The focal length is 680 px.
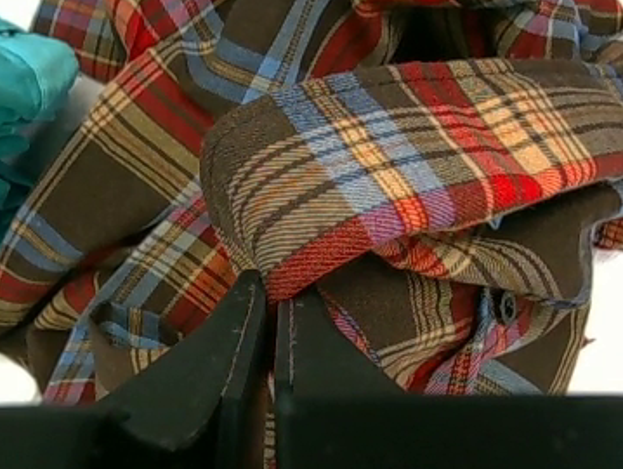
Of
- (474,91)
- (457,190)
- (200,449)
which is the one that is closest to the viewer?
(200,449)

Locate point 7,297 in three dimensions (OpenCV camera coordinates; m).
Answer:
(-0.141, 0.029, 0.308)

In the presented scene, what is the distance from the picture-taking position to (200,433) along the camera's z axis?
2.64 inches

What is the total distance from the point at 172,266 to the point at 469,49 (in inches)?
5.92

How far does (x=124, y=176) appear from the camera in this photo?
0.275 m

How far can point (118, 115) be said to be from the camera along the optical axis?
274 mm

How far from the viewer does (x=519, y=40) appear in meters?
0.245

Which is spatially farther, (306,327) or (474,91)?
(474,91)

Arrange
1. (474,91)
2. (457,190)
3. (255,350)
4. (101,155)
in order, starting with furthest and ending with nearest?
(101,155)
(474,91)
(457,190)
(255,350)

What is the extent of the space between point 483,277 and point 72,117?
0.265m

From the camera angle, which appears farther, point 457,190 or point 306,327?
point 457,190

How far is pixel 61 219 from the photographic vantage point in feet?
0.930

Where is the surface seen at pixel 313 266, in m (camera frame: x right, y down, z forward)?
(0.000, 0.005, 0.120)

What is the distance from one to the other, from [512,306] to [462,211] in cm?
7.6

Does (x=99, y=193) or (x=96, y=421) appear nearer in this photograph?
(x=96, y=421)

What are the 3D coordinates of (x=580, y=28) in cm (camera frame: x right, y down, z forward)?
(9.8, -7.6, 24.2)

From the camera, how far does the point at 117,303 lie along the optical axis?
0.289 metres

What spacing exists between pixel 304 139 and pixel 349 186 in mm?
16

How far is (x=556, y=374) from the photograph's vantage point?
253 mm

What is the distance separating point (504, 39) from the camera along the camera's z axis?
248 millimetres

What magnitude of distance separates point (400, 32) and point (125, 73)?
0.376 feet

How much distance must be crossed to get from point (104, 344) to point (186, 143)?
95mm

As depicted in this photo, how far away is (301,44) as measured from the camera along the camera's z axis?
0.835 feet
